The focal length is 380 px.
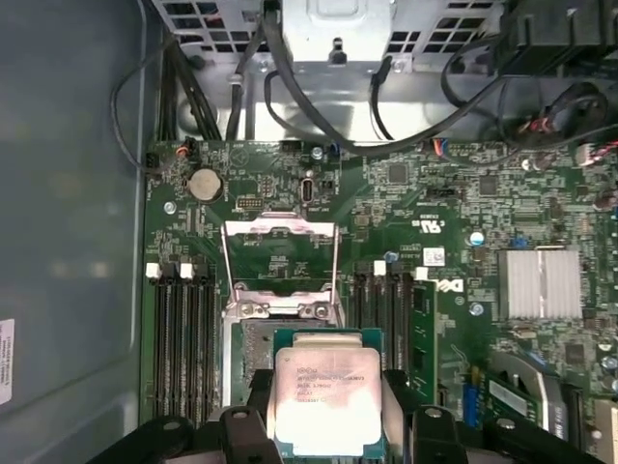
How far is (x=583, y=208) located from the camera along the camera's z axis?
0.242m

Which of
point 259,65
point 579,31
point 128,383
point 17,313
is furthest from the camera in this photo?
point 259,65

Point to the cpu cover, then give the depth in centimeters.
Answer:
[280, 225], 24.1 centimeters

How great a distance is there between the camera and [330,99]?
264mm

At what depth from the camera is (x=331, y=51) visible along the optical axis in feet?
0.550

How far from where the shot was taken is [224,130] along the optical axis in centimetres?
26.6

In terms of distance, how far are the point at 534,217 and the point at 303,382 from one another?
0.184 meters

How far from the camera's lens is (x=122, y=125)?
221 mm

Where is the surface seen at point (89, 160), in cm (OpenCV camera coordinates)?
(-10.8, -3.7, 18.8)

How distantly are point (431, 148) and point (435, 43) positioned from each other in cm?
6.8

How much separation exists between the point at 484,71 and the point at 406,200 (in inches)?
4.44

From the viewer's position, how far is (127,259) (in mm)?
230

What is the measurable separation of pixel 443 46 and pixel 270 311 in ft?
0.671

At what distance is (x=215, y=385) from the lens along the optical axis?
0.237 m

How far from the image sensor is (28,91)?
145 mm

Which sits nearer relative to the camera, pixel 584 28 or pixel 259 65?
pixel 584 28

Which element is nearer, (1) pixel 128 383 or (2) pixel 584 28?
(2) pixel 584 28

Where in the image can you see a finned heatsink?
(541, 282)

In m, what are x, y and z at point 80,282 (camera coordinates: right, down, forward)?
(-0.109, 0.022, 0.183)
